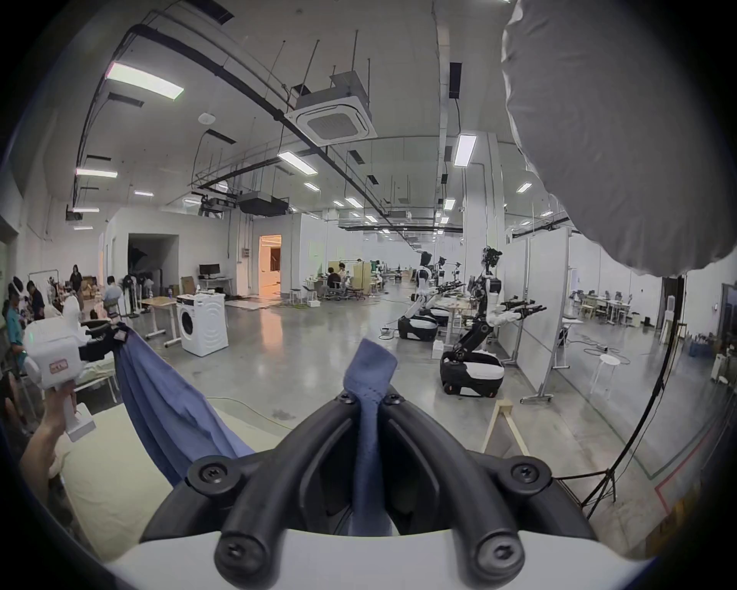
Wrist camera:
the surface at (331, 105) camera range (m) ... 2.01
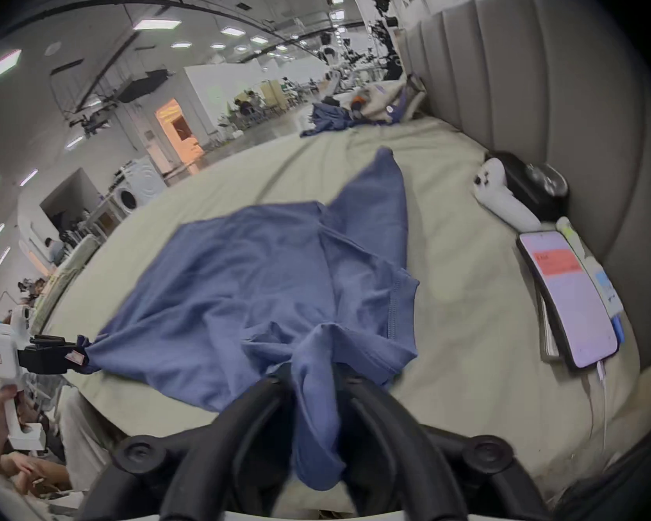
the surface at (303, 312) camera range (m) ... 0.20
